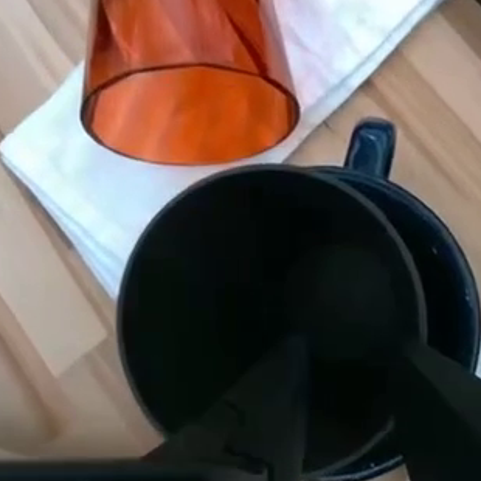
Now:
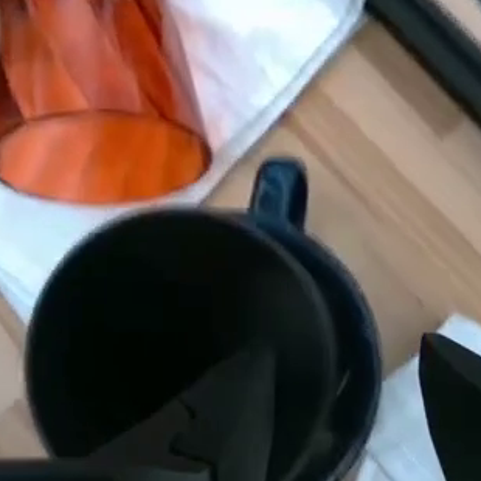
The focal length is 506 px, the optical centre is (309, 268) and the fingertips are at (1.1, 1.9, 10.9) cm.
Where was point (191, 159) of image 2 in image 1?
[279, 119]
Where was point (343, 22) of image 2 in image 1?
out of view
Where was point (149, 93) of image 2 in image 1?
[247, 46]
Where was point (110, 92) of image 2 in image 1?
[207, 44]
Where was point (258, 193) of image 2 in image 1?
[352, 152]
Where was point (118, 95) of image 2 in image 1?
[215, 47]
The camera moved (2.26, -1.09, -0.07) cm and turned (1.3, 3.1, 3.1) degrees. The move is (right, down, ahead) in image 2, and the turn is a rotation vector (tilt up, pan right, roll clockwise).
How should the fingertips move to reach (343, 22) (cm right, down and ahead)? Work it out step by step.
Same point in image 1: out of view, so can't triangulate
Depth ≈ 24.2 cm
Right of the camera = (x - centre x) * depth / focal length = (343 - 309) * 24.2 / 506 = 1.6 cm
Down from the camera = (y - centre y) * depth / focal length = (22 - 268) * 24.2 / 506 = -11.8 cm
Offset = (right, down, depth) - fingertips = (1.6, -11.8, 24.2) - (1.1, 1.9, 10.9) = (0.5, -13.7, 13.3) cm
Would closing now pinch that exact spot? no
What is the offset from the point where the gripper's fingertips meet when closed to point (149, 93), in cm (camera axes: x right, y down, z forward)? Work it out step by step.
Same point in image 1: (247, 46)
Lens distortion: small
Without the rotation = (247, 46) rotated by (-1.3, -3.1, -3.1) degrees = (208, 62)
Disparity in x = 208 - 149 = 59 px
Pixels from centre = 208 - 309 = -101 px
Depth = (focal length * move right - pixels from centre * move ahead) / disparity = (506 * 2.26 - (-101) * (-0.07)) / 59 = (1143.56 - 7.07) / 59 = 1136.49 / 59 = 19.3 cm
Right of the camera = (x - centre x) * depth / focal length = (149 - 309) * 19.3 / 506 = -6.1 cm
Down from the camera = (y - centre y) * depth / focal length = (93 - 268) * 19.3 / 506 = -6.7 cm
Offset = (right, down, depth) - fingertips = (-6.1, -6.7, 19.3) - (1.1, 1.9, 10.9) = (-7.2, -8.6, 8.4) cm
Would closing now pinch that exact spot? no
